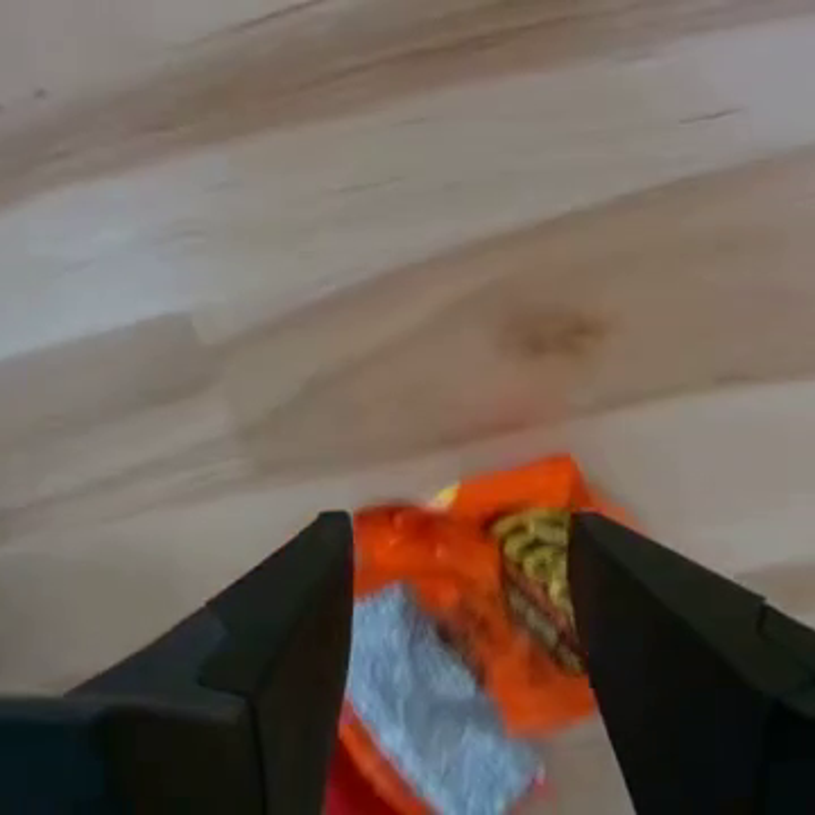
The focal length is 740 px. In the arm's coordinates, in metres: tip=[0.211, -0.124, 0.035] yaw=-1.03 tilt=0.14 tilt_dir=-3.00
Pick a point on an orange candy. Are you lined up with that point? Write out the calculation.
Orange candy: pixel (508, 564)
Where the gripper would land: (458, 401)
Gap right in the image ≈ 0.010 m
Gap up in the image ≈ -0.026 m
Image right, in the arm's axes = (cos(yaw), sin(yaw)) = (cos(-1.03), sin(-1.03)) = (0.515, -0.857)
Image up, in the arm's axes = (-sin(yaw), cos(yaw)) = (0.857, 0.515)
Move = gap right · image right + gap up · image up = 0.010 · (0.515, -0.857) + (-0.026) · (0.857, 0.515) = (-0.017, -0.022) m
Goal = tip + move = (0.211, -0.124) + (-0.017, -0.022) = (0.194, -0.146) m
Length of the move = √((-0.017)² + (-0.022)²) = 0.028 m
Lined up (within 0.02 m)? 0.028 ≥ 0.02, so no
